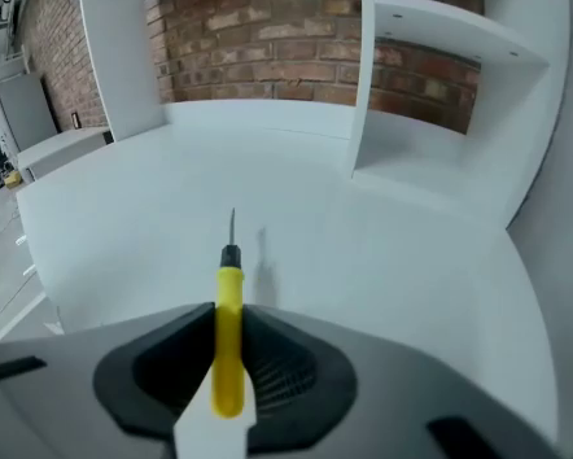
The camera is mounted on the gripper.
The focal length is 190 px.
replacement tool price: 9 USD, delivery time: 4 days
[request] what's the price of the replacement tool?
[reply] The replacement tool costs 9 USD.
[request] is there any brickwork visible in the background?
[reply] Yes, there's a brick wall behind the white furniture.
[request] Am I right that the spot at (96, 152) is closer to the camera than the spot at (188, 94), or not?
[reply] yes
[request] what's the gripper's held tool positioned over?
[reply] It's held over the white desk surface.
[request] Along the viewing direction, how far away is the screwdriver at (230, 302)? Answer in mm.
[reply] 106 millimeters
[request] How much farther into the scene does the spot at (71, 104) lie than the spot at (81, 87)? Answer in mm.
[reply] 122 millimeters
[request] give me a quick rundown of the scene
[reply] A gripper with black fingertips is holding a thin pointed tool with a yellow handle above a bare white desk. White shelving stands at the back of the desk, with a brick wall behind it. More white furniture and part of the room show at the left edge.
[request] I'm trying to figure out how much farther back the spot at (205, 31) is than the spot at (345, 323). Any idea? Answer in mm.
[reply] 272 millimeters
